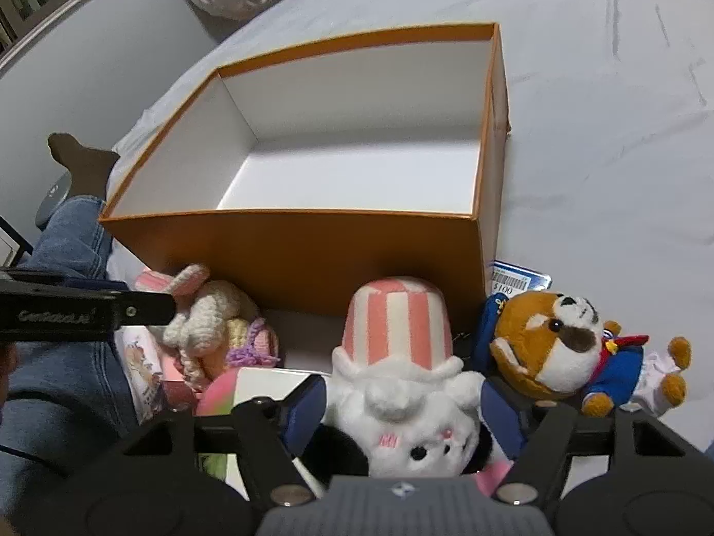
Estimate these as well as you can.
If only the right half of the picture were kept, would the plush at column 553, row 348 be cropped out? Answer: no
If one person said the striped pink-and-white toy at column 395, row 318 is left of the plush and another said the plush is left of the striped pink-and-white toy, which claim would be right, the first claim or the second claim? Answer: the first claim
